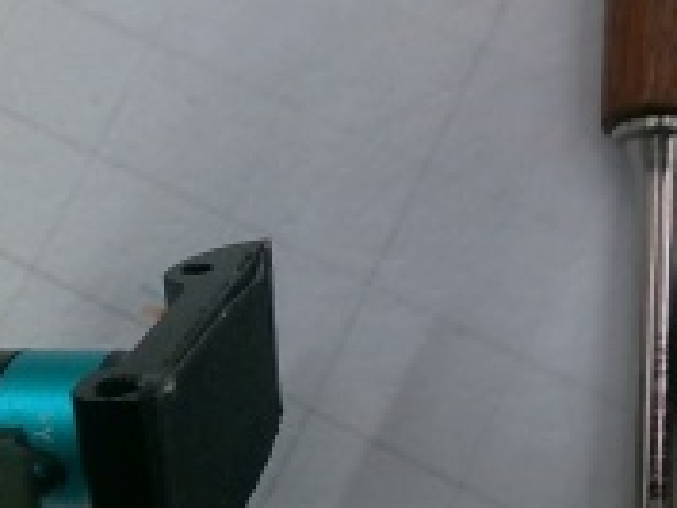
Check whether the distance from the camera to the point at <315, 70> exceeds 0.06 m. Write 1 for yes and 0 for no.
1
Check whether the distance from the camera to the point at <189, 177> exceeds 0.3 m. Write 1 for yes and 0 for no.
0
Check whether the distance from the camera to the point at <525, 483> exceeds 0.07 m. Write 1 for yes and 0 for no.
1
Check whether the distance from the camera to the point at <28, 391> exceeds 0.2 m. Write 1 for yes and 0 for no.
0
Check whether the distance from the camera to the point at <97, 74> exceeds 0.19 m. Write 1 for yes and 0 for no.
0
